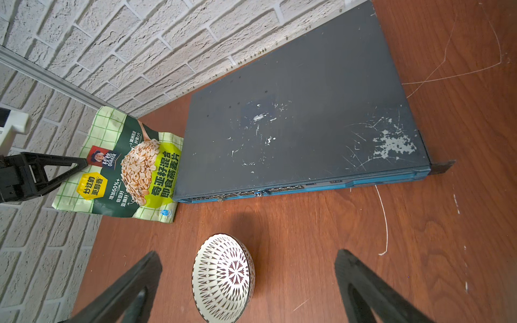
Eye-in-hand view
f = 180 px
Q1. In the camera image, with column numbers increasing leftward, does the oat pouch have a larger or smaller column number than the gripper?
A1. larger

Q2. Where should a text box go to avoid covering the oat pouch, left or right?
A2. right

